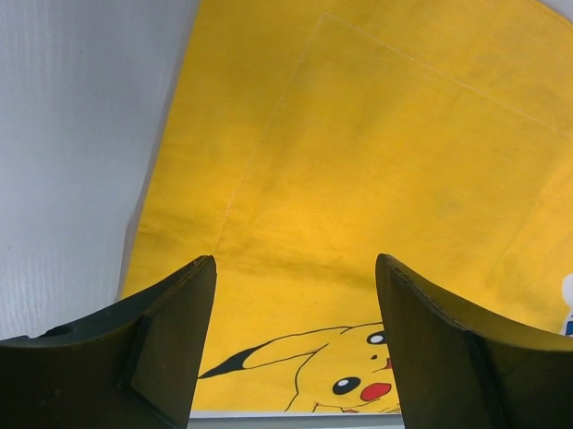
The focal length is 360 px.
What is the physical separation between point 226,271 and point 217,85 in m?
0.118

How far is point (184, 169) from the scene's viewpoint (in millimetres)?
182

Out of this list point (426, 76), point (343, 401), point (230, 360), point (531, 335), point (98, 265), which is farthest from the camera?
point (343, 401)

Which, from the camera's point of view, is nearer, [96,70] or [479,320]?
[479,320]

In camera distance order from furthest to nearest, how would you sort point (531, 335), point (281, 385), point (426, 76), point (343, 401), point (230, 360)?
1. point (343, 401)
2. point (281, 385)
3. point (230, 360)
4. point (426, 76)
5. point (531, 335)

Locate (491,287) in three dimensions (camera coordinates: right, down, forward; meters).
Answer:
(0.169, 0.060, 0.293)

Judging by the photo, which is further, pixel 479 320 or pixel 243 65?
pixel 243 65

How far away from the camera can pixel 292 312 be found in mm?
270

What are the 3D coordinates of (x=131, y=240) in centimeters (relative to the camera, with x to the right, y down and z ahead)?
(-8.7, 1.5, 20.3)

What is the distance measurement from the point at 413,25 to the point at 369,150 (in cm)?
6.2

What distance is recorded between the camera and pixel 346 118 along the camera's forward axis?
17.9cm

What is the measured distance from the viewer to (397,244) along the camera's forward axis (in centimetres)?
24.3

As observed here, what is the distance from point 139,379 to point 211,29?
0.423ft

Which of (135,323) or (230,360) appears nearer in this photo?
(135,323)

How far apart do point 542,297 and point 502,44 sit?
0.831 ft

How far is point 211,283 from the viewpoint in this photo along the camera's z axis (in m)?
0.142

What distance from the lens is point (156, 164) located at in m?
0.177

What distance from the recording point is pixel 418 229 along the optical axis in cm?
23.7

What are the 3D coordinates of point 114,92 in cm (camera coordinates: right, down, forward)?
(-7.4, -5.2, 15.4)

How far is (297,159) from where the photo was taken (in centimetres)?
18.8

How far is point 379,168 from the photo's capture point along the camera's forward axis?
0.660 feet

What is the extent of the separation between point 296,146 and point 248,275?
9.6cm

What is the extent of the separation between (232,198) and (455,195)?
0.452ft
